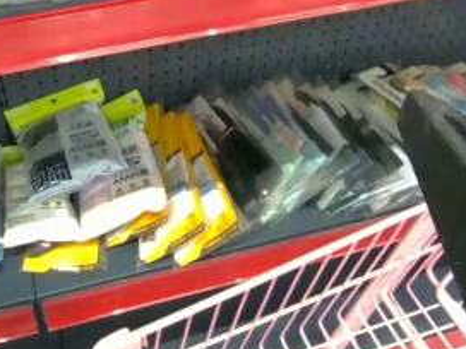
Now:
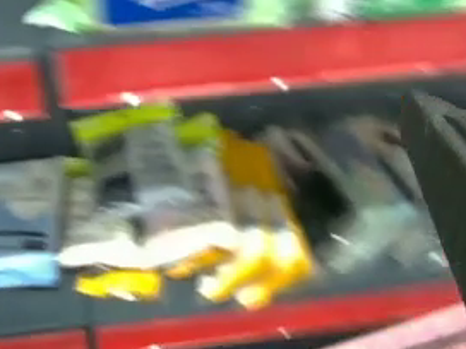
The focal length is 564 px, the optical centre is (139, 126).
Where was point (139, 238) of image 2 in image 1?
[77, 213]
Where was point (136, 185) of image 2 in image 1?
[69, 163]
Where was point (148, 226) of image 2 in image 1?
[84, 201]
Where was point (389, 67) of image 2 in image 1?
[272, 17]
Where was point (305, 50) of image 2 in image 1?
[195, 5]
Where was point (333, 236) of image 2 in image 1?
[259, 192]
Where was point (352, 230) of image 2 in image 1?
[276, 184]
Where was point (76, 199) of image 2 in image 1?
[14, 183]
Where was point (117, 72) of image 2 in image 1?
[22, 41]
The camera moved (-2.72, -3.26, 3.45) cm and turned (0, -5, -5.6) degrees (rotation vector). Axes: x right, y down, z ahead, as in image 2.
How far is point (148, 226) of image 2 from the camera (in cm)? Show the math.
In image 1: (84, 201)
Lens distortion: small
Without the rotation = (84, 201) rotated by (0, 5, 5.6) degrees = (126, 197)
Disparity in y = 197 − 226 = -29 px
Pixels from centre = 197 − 126 = 71 px
Depth = (focal length × move down − pixels from centre × move ahead) ÷ disparity = (564 × (-3.26) − 71 × 3.45) ÷ (-29) = (-1838.64 − 244.95) ÷ (-29) = -2083.59 ÷ (-29) = 71.8 cm
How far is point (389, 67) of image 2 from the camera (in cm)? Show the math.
In image 1: (272, 17)
Lens distortion: small
Without the rotation = (272, 17) rotated by (0, 5, 5.6) degrees = (336, 30)
Disparity in x = 336 − 389 = -53 px
Pixels from centre = 336 − 139 = 197 px
Depth = (focal length × move right − pixels from centre × move ahead) ÷ disparity = (564 × (-2.72) − 197 × 3.45) ÷ (-53) = (-1534.08 − 679.65) ÷ (-53) = -2213.73 ÷ (-53) = 41.8 cm
